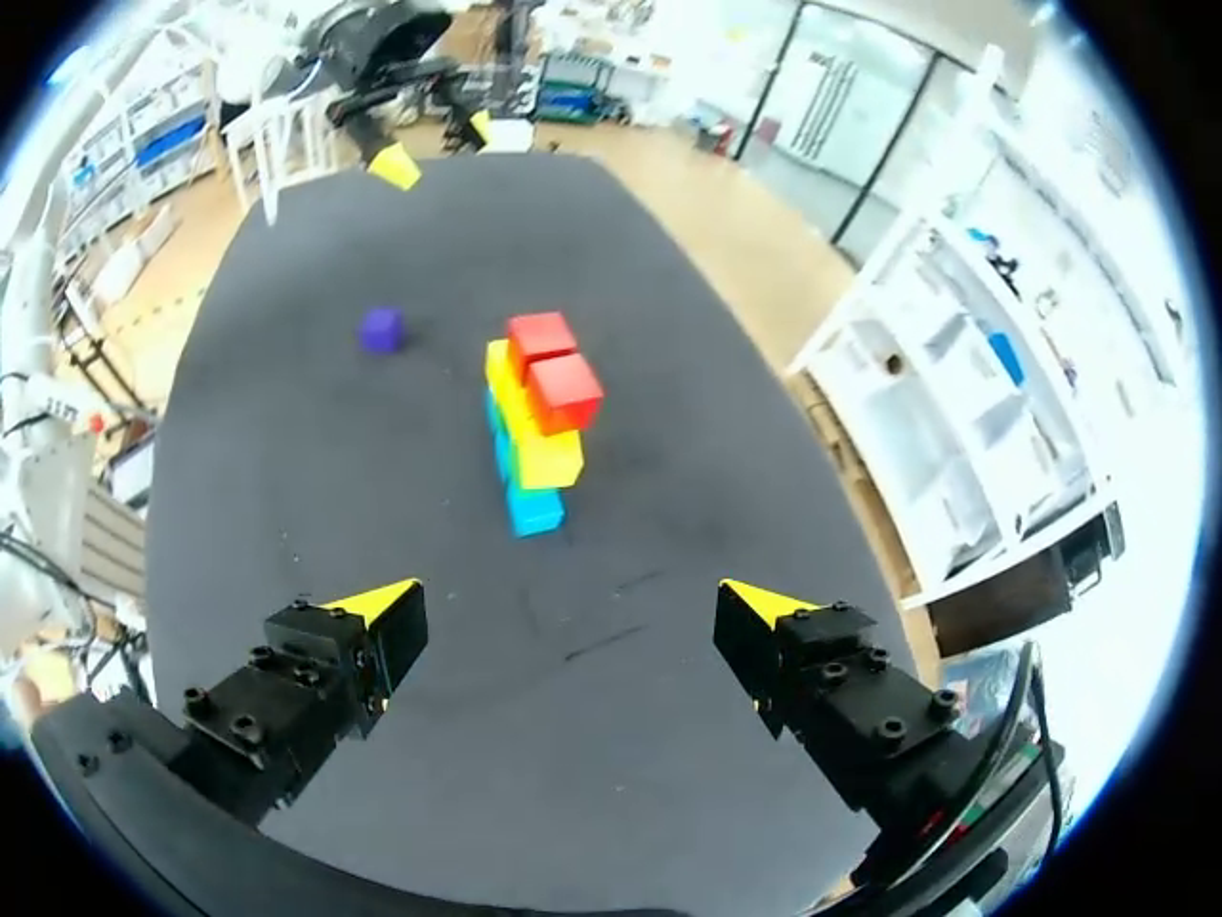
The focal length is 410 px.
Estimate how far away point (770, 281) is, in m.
1.96
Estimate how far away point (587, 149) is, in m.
2.53
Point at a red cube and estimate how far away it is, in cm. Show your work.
Position in the image: (562, 383)
Edges: (557, 358), (572, 429)
Size in pixels = √((572 − 557)² + (429 − 358)²) = 73 px
Physical size ≈ 3.9 cm
Distance = focal length × physical size / size in pixels = 410 × 3.9 / 73 = 21.9 cm
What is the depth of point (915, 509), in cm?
110.1
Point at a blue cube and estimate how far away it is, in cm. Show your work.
Position in the image: (537, 511)
Edges: (508, 510), (560, 498)
Size in pixels = √((560 − 508)² + (510 − 498)²) = 53 px
Physical size ≈ 3.5 cm
Distance = focal length × physical size / size in pixels = 410 × 3.5 / 53 = 27.1 cm
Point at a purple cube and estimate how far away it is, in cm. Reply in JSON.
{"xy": [384, 323], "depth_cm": 31.6}
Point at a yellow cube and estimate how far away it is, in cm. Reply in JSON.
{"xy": [548, 463], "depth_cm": 21.8}
